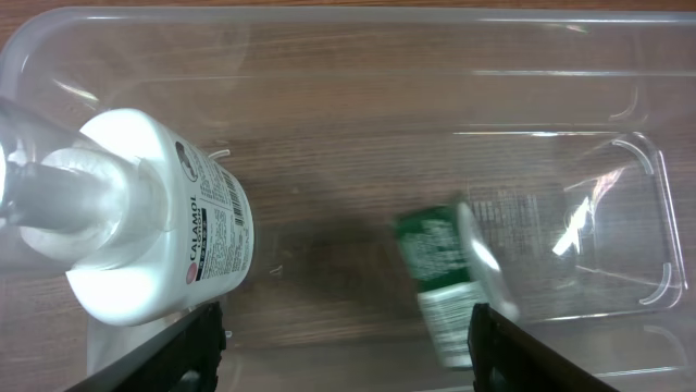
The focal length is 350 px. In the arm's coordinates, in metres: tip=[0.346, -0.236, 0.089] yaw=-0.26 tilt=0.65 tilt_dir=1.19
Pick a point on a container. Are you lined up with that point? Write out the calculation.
Container: at (381, 109)
Going straight down, the gripper lands at: (330, 292)
Offset right in the image ≈ 0.029 m
Offset up in the image ≈ 0.106 m
Image right, in the arm's axes = (cos(yaw), sin(yaw)) = (cos(-0.26), sin(-0.26)) = (0.966, -0.257)
Image up, in the arm's axes = (-sin(yaw), cos(yaw)) = (0.257, 0.966)
Move = offset right · image right + offset up · image up = 0.029 · (0.966, -0.257) + 0.106 · (0.257, 0.966) = (0.055, 0.095) m
Goal = tip + move = (0.346, -0.236) + (0.055, 0.095) = (0.401, -0.141) m
Distance to move = √(0.055² + 0.095²) = 0.110 m
Lined up (within 0.02 m)? 0.110 ≥ 0.02, so no
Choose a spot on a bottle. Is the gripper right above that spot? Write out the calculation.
Bottle: at (126, 211)
Going straight down, the gripper lands at: (330, 292)
Offset right in the image ≈ -0.054 m
Offset up in the image ≈ 0.026 m
Image right, in the arm's axes = (cos(yaw), sin(yaw)) = (cos(-0.26), sin(-0.26)) = (0.966, -0.257)
Image up, in the arm's axes = (-sin(yaw), cos(yaw)) = (0.257, 0.966)
Move = offset right · image right + offset up · image up = -0.054 · (0.966, -0.257) + 0.026 · (0.257, 0.966) = (-0.045, 0.039) m
Goal = tip + move = (0.346, -0.236) + (-0.045, 0.039) = (0.301, -0.197) m
Distance to move = √((-0.045)² + 0.039²) = 0.060 m
Lined up (within 0.02 m)? 0.060 ≥ 0.02, so no
